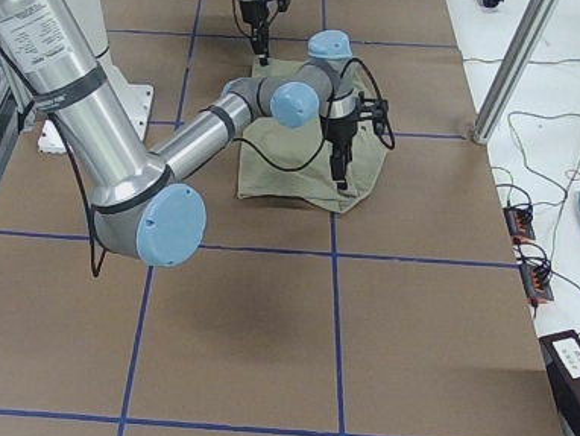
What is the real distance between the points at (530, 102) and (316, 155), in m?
1.020
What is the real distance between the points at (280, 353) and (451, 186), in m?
0.625
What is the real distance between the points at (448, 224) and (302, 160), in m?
0.425
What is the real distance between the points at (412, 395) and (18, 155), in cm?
107.6
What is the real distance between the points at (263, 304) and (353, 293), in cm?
19.2
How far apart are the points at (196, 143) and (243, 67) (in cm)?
75.1
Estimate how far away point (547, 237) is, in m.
1.401
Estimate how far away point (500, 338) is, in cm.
112.4
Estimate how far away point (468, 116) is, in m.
1.507
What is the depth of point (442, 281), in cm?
120.2
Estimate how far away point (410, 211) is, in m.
1.315
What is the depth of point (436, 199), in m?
1.338
